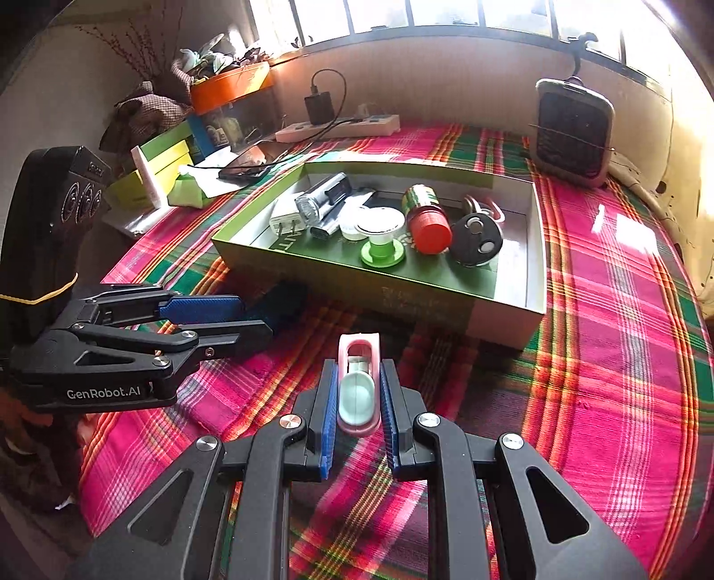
- larger camera distance the point at (268,332) or the point at (297,308): The point at (297,308).
- the point at (197,125) minus the point at (224,431) depth: 36.8 cm.
- the point at (199,303) depth from viewpoint: 15.9 cm.
- camera range to the point at (379,112): 47.2 cm.
- sensor-to-point at (408,148) distance: 36.0 cm.
- Euclidean the point at (408,148)–the point at (199,303): 35.3 cm.
- Euclidean distance the point at (224,431) to the point at (268,332): 6.5 cm.
